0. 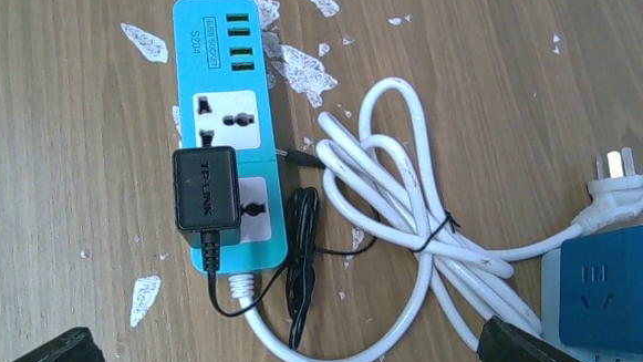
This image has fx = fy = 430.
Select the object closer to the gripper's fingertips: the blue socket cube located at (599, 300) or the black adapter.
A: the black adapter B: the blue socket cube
A
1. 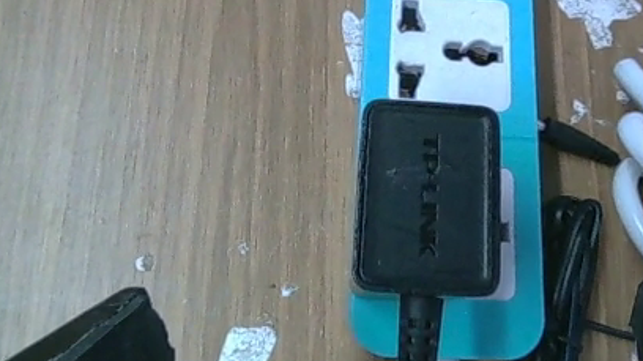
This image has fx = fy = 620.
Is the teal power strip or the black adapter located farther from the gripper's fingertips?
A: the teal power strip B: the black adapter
A
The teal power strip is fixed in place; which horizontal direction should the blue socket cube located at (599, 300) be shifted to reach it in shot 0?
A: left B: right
A
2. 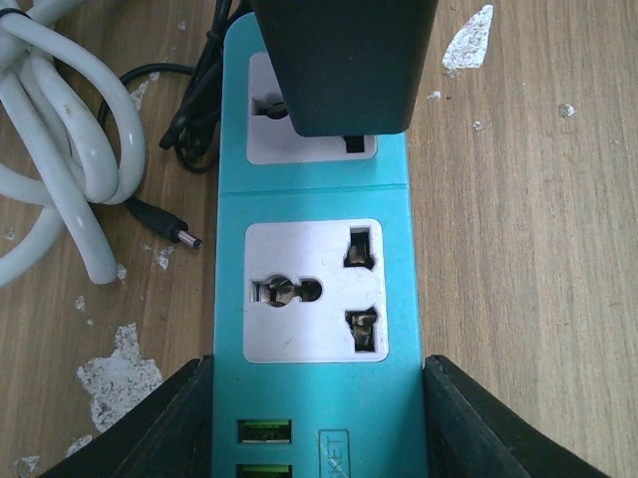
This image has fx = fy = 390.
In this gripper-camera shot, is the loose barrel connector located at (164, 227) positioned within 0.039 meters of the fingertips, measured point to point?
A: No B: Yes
A
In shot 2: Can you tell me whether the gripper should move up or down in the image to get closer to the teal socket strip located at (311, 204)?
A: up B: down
A
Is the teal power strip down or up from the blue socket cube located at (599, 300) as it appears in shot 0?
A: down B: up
B
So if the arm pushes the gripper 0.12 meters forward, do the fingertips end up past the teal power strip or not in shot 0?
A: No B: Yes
A
